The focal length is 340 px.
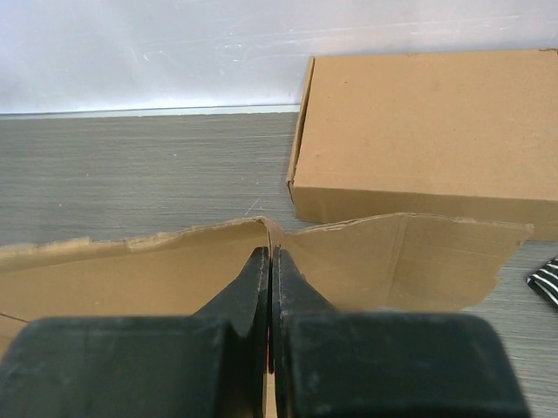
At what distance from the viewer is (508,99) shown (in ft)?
1.098

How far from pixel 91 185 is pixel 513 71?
20.67 inches

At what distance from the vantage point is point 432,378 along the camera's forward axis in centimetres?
3.0

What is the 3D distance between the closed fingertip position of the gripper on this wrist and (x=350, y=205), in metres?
0.213

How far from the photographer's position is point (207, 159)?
45.4 cm

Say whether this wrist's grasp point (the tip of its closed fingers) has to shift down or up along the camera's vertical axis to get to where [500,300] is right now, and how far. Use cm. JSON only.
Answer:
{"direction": "down", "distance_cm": 6.3}

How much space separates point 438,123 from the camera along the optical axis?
0.338m

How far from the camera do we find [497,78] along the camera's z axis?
34.8cm

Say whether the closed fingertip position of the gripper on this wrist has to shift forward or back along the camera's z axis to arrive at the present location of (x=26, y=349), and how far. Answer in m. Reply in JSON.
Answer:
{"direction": "back", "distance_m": 0.117}

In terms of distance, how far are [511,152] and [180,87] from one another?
1.352 feet

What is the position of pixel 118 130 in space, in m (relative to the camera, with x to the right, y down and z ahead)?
(-0.235, -0.125, 0.512)

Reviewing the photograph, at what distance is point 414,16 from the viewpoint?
0.353m

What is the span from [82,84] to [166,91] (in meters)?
0.131

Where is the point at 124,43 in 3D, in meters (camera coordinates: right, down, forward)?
(-0.191, -0.216, 0.432)

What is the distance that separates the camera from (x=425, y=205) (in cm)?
32.2

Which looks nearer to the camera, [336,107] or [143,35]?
[336,107]

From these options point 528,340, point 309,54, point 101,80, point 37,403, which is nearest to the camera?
point 37,403

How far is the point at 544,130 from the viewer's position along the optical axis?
1.026 ft

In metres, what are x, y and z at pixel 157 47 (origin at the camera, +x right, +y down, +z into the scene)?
(-0.149, -0.210, 0.431)

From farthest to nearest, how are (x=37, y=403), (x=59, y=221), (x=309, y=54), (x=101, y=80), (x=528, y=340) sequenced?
(x=101, y=80) → (x=59, y=221) → (x=309, y=54) → (x=528, y=340) → (x=37, y=403)

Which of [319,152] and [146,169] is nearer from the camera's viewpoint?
[319,152]

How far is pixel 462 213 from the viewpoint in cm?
31.9

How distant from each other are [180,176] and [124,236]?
10.3 cm

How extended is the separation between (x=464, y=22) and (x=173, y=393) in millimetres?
438

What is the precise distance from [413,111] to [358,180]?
0.100 m

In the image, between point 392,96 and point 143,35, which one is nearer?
point 392,96

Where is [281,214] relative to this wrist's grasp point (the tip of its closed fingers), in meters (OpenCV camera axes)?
(0.010, -0.016, 0.247)
